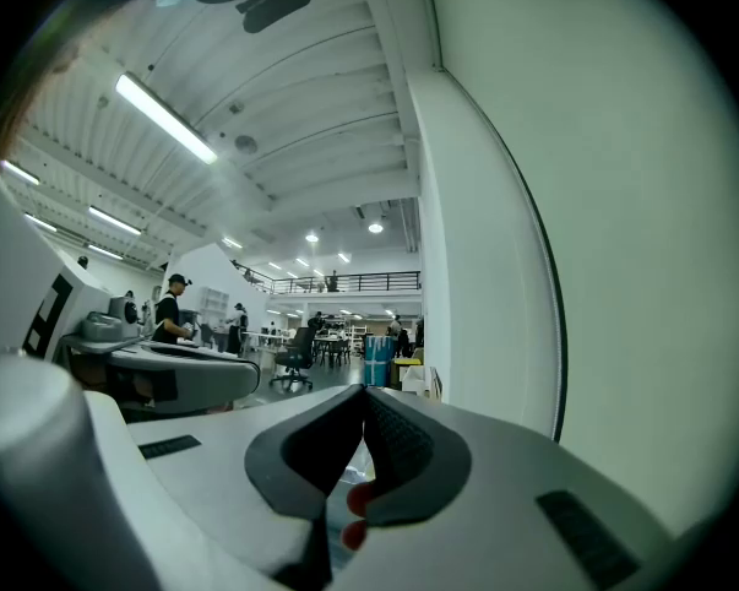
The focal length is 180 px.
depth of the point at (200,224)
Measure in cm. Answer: 243.1
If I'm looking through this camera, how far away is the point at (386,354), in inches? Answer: 115.0
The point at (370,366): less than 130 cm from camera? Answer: no
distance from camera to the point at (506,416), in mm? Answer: 270
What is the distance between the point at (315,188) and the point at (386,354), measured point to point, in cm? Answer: 265.5
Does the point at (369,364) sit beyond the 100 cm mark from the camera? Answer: yes
